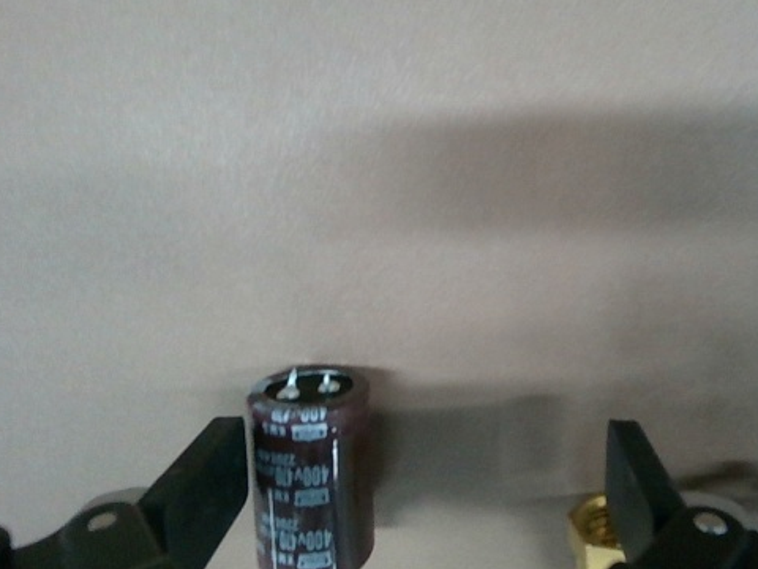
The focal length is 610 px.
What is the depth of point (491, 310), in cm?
16.3
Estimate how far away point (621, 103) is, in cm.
15.4
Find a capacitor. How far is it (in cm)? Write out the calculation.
Location: (310, 497)
Endpoints: (251, 479), (366, 474)
Size in the image = sqrt((366 - 251)^2 + (479 - 474)^2) = 115 px
True size ≈ 2.7 cm
Depth = focal length * true size / size in the image = 610 * 2.7 / 115 = 14.3 cm
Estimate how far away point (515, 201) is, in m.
0.159
